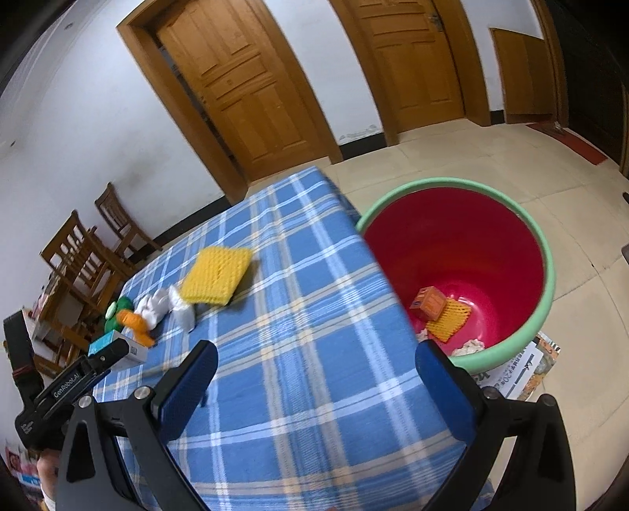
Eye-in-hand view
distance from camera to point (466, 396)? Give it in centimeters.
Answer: 6 centimetres
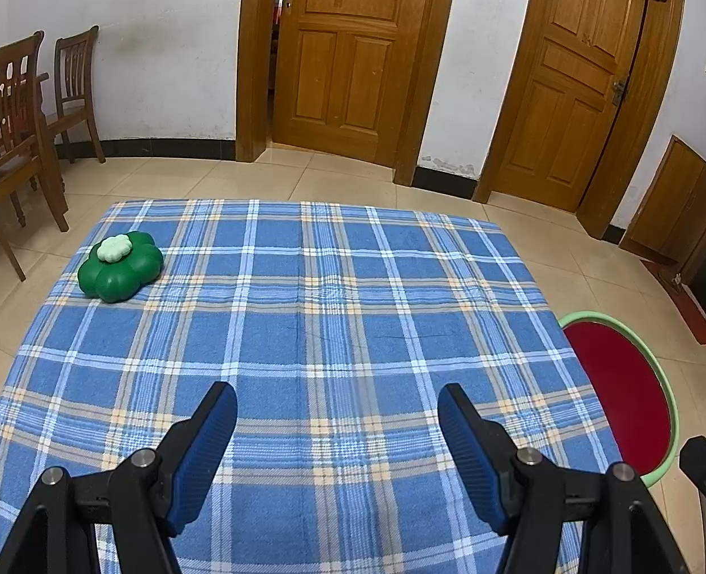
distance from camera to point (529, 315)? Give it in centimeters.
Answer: 35 centimetres
